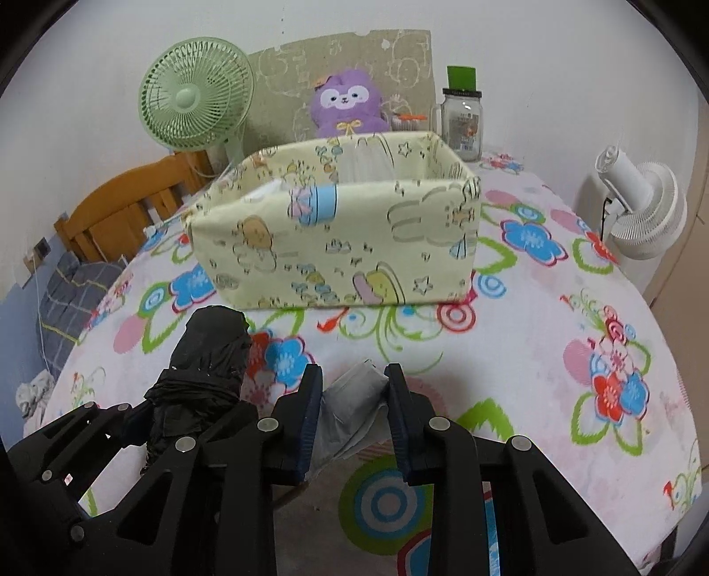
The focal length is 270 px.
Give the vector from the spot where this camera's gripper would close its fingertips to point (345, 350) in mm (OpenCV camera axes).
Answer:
(-6, -4, 57)

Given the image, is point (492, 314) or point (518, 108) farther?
point (518, 108)

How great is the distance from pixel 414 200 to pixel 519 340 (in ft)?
0.405

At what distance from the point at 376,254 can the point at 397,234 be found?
2.0cm

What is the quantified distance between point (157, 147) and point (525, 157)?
962 mm

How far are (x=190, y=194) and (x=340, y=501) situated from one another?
0.753 metres

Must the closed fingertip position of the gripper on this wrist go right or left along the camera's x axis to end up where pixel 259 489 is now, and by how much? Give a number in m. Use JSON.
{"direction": "left", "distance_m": 0.024}

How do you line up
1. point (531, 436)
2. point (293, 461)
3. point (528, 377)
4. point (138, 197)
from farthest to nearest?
point (138, 197)
point (528, 377)
point (531, 436)
point (293, 461)

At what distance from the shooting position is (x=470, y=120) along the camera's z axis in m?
0.363

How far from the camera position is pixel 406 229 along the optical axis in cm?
15.1

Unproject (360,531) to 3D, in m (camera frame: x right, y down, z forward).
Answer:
(0.004, 0.118, 0.104)

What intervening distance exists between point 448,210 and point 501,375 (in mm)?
108

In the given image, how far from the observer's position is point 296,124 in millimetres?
513

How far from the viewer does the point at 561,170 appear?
19.64 inches

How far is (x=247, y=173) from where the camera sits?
0.773ft

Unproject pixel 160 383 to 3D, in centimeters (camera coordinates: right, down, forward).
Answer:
(-9.2, 3.8, 10.3)

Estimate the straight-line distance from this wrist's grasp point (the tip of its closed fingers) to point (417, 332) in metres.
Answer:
0.075

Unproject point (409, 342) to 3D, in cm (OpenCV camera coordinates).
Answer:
(3.9, 2.7, 18.4)

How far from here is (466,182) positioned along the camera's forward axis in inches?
5.11

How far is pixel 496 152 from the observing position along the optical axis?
18.43 inches

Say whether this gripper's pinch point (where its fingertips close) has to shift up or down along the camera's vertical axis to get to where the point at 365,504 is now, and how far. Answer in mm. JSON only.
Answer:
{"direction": "down", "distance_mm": 69}

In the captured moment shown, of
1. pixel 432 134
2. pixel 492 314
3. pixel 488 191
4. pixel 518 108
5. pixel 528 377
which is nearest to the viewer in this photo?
pixel 528 377

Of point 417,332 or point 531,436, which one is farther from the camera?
point 417,332

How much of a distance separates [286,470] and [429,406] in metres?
0.053

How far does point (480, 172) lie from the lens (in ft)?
1.258

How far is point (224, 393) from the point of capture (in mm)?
114
